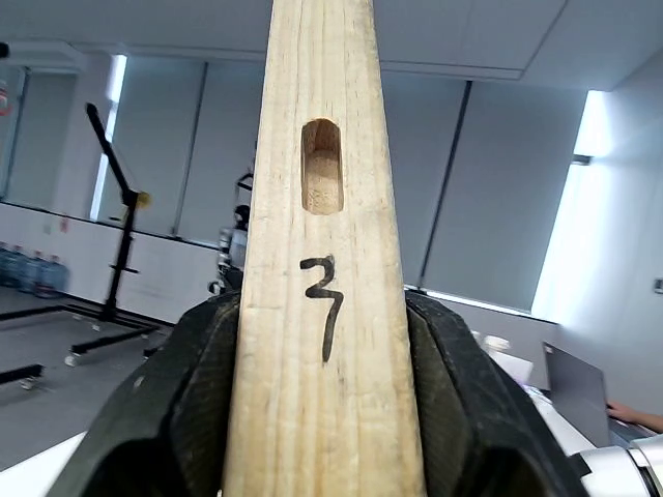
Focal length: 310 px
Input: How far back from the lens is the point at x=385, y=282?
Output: ~7.6 centimetres
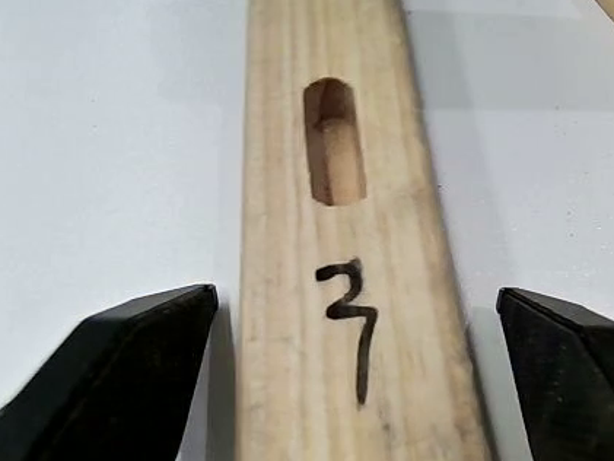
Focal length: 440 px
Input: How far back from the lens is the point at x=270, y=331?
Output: ~7.8 centimetres
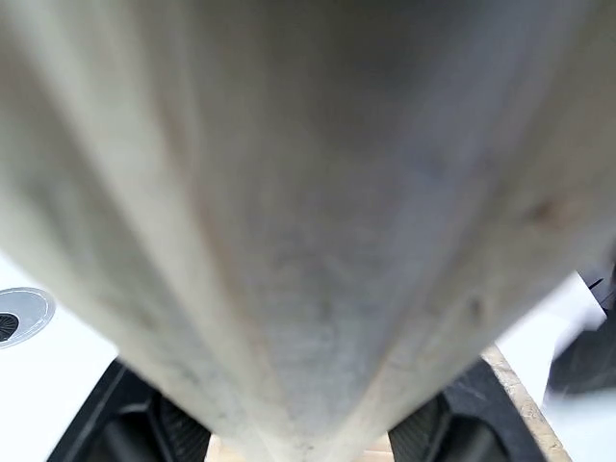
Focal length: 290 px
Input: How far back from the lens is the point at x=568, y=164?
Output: ~6.0 centimetres
